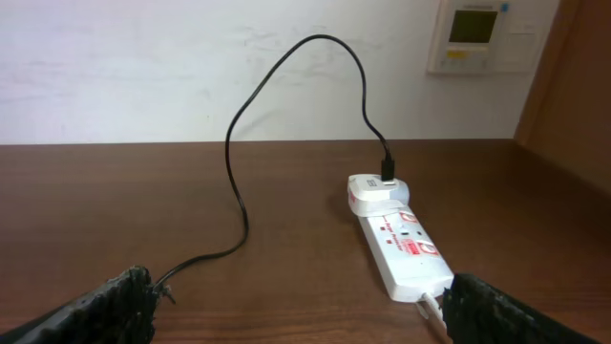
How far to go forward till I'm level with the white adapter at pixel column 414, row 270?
6.2 in.
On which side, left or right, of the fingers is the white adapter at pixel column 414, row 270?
Right.
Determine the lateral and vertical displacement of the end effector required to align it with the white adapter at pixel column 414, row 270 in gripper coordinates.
4.2 in to the right / 5.5 in down.
